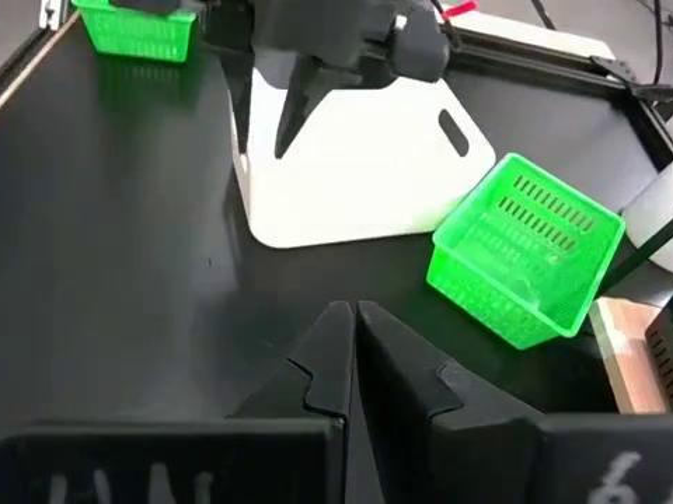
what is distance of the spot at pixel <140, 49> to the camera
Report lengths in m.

0.460 metres

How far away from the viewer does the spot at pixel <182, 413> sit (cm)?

26.8 centimetres

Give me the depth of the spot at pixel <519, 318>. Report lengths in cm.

33.0 centimetres

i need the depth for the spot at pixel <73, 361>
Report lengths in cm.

27.2 centimetres

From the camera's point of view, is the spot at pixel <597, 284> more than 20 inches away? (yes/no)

no

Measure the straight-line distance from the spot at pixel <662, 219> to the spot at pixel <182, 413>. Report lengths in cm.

44.8 centimetres

